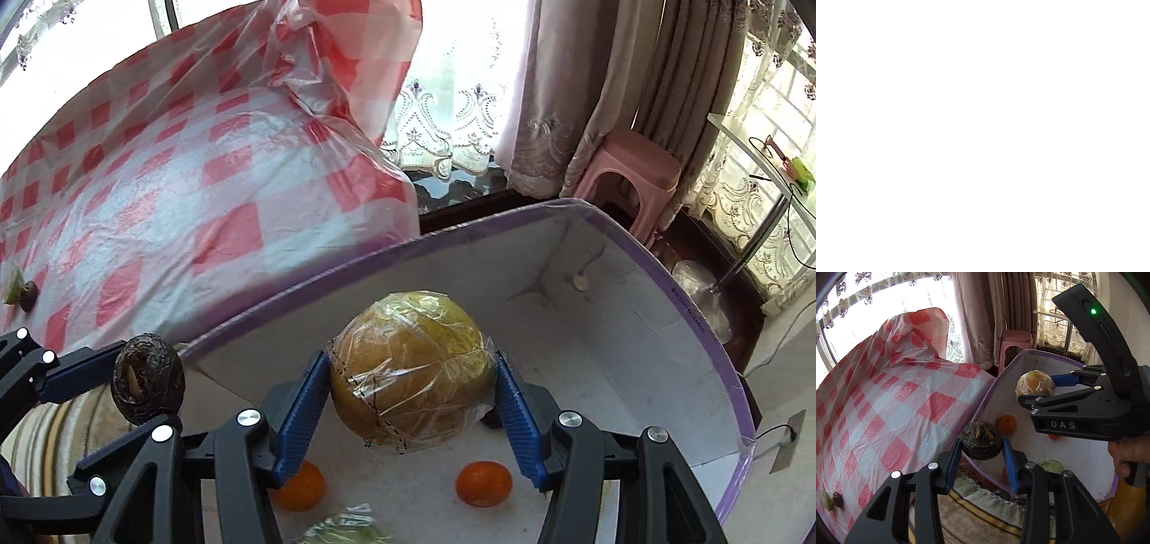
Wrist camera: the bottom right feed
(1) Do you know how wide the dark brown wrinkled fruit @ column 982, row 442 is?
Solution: 3.7cm.
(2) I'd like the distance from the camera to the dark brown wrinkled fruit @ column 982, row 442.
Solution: 10.8cm.
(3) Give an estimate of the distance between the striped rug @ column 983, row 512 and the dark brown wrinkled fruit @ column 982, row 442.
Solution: 8.7cm.
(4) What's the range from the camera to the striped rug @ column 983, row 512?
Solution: 11.0cm.
